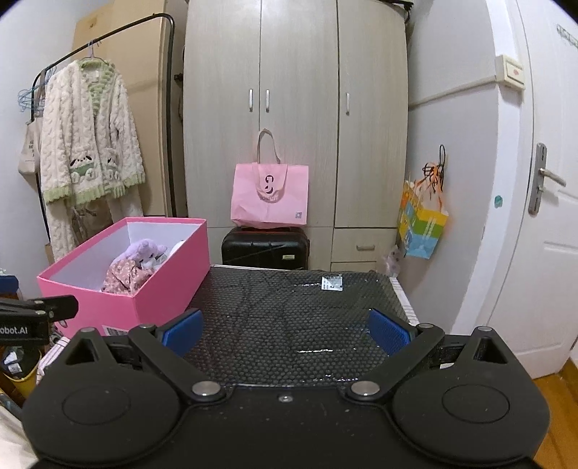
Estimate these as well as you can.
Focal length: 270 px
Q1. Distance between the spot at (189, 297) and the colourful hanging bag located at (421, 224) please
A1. 30.7in

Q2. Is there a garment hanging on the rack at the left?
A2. Yes, there is.

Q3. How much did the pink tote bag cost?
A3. The photo doesn't show what the bag cost, so I can't tell.

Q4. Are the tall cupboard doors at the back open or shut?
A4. The tall cupboard doors are shut.

